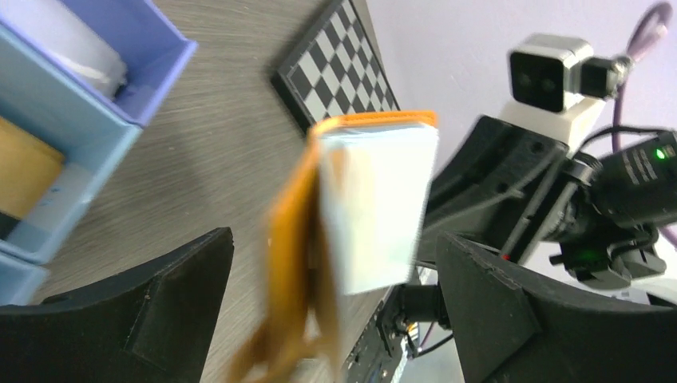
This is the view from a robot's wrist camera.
Fingertips to the blue tray located at (48, 105): how far? Answer in inches. Answer in JSON.

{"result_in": 6.0}

